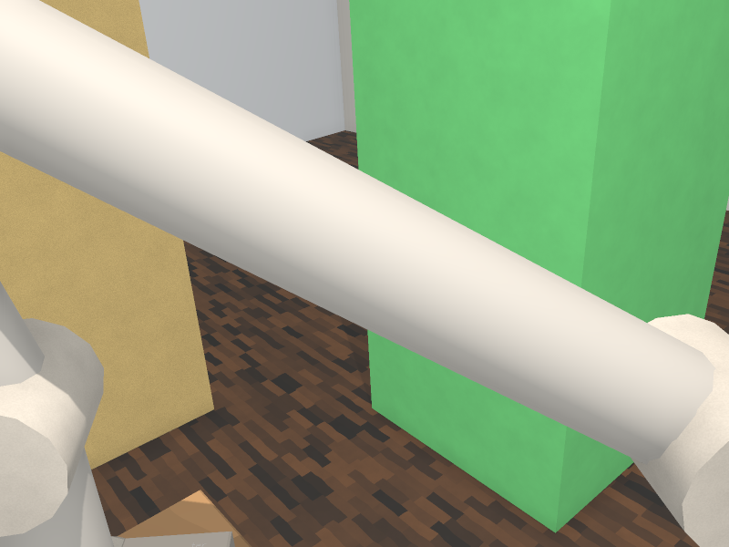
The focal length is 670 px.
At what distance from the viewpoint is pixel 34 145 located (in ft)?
0.747

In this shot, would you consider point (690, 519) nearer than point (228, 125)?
No

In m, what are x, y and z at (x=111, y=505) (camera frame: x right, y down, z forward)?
(-0.570, 0.523, 1.507)

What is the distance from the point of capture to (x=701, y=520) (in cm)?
26.6

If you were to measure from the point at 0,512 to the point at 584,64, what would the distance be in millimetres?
938

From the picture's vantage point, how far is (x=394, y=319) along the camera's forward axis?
0.251m

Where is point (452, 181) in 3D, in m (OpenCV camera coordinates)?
(0.167, -0.174, 1.272)

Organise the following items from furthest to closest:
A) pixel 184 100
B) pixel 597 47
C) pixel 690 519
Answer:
pixel 597 47 > pixel 690 519 > pixel 184 100

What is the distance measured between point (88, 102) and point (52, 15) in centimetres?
3.7

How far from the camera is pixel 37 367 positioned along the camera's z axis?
312 mm

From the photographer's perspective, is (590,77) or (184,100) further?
(590,77)

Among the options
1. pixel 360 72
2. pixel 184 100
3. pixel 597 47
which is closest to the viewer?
pixel 184 100

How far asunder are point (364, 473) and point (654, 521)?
0.627 metres

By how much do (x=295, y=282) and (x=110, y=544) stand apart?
8.89 inches

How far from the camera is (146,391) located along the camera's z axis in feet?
5.393

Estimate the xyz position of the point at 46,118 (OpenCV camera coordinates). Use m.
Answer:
(-0.106, -0.052, 0.222)

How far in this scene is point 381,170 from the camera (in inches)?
55.99

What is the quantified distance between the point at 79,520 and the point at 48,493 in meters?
0.048

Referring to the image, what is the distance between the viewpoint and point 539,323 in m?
0.254

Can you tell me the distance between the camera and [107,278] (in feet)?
4.880

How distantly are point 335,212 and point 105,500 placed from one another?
1508 mm

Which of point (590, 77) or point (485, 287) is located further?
point (590, 77)

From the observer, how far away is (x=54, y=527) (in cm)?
32.9
